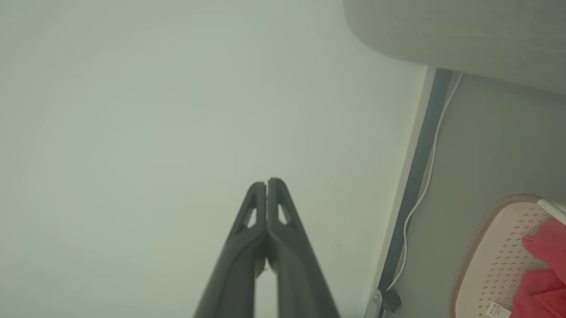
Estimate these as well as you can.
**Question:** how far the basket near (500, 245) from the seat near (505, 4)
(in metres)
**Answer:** Roughly 0.401 metres.

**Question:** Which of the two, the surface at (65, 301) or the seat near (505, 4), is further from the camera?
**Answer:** The surface at (65, 301).

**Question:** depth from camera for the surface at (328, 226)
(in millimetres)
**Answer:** Roughly 865 millimetres.

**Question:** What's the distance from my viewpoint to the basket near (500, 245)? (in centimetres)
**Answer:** Roughly 45.5 centimetres.

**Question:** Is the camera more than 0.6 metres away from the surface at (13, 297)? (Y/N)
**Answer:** Y.

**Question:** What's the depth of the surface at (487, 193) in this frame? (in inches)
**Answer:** Roughly 24.5 inches.

